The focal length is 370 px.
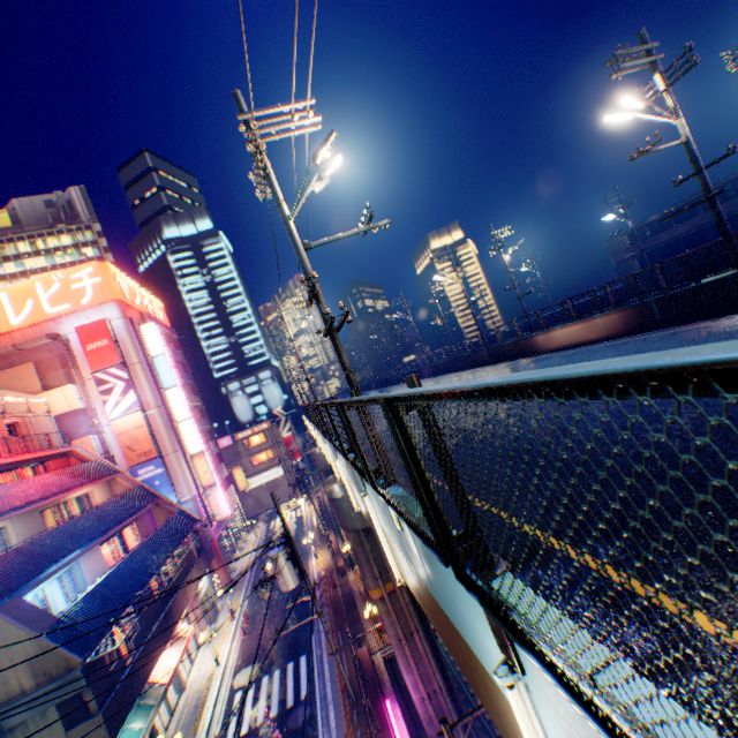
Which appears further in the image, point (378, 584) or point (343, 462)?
point (378, 584)

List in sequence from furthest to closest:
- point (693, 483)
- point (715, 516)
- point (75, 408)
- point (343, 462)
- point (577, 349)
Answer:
1. point (75, 408)
2. point (577, 349)
3. point (343, 462)
4. point (693, 483)
5. point (715, 516)

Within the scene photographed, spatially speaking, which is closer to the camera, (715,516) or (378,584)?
(715,516)

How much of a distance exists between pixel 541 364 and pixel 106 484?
32892mm

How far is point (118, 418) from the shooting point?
33062 millimetres

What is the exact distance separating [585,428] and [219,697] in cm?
2484

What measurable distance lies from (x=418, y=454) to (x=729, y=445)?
555 cm

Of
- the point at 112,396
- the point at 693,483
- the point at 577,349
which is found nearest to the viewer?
the point at 693,483

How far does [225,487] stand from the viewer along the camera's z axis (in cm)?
4909

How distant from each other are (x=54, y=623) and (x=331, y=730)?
39.5 feet

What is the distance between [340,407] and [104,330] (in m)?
37.5

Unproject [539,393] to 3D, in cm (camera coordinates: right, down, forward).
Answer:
(41, 6, 88)

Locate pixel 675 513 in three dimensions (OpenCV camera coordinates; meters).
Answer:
(3.47, 1.64, 4.19)

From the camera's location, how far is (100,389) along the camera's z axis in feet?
108

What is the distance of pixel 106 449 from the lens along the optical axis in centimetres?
3164

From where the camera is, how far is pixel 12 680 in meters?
13.2

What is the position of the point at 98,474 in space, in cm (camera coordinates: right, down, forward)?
(-1988, 776, 2712)

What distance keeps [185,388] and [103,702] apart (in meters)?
39.4

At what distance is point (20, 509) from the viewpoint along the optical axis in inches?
749

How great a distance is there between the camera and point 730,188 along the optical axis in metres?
33.2

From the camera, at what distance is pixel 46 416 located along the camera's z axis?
28.5 meters

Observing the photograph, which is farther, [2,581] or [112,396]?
[112,396]

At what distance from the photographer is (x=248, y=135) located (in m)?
7.62
